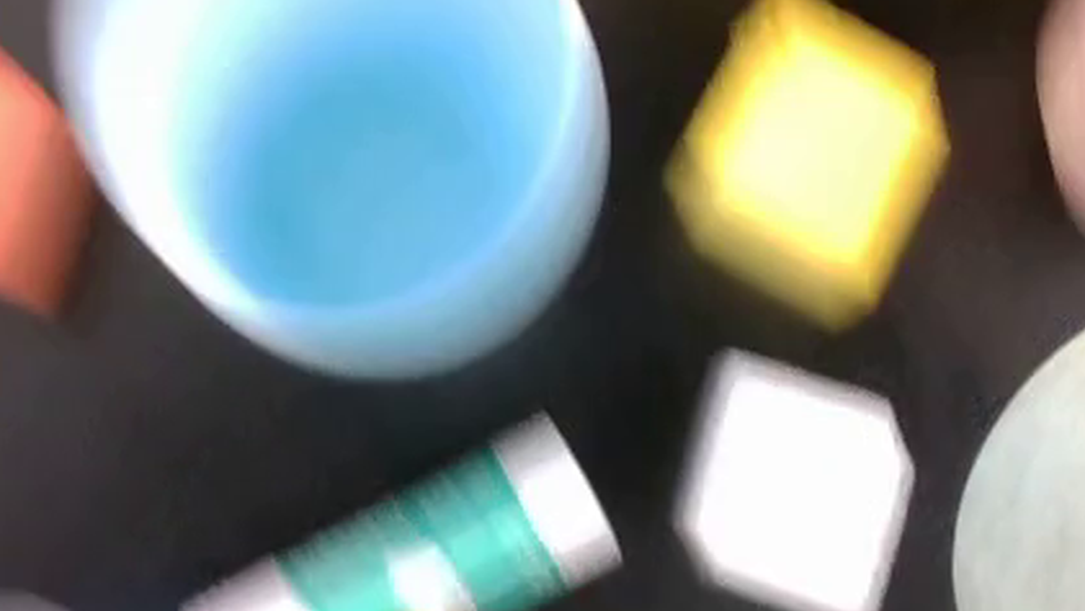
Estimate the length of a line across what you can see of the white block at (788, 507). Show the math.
Real size ≈ 4.9 cm
Endpoints: (760, 599), (828, 383)
Size in pixels = √((828 − 760)² + (599 − 383)²) = 226 px
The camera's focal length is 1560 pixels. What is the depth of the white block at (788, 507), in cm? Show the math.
Distance = focal length × real size / size in pixels = 1560 × 4.9 / 226 = 33.8 cm
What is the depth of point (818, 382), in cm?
34.2
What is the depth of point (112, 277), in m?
0.35
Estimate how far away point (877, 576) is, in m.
0.34
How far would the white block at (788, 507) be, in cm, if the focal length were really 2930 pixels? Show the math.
Distance = focal length × real size / size in pixels = 2930 × 4.9 / 226 = 63.5 cm
